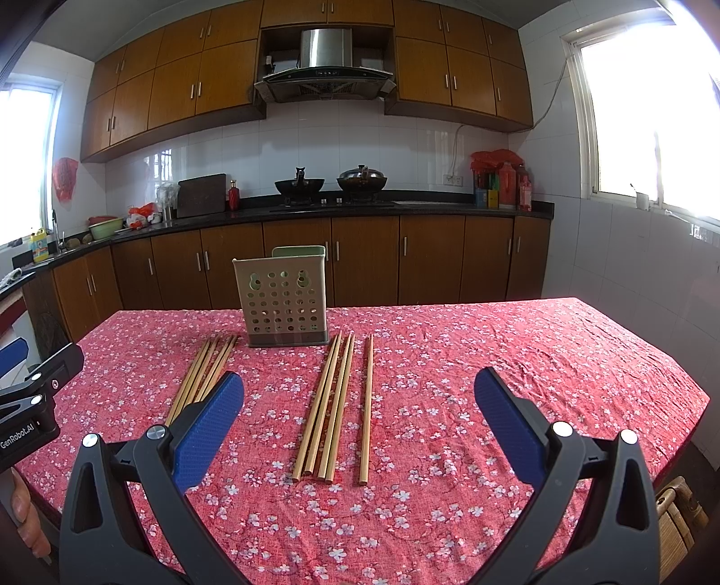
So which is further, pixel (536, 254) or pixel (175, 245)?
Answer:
pixel (536, 254)
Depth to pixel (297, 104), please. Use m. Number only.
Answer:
1.69
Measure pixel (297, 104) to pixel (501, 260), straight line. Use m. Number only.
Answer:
1.84
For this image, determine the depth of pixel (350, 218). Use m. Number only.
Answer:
1.48
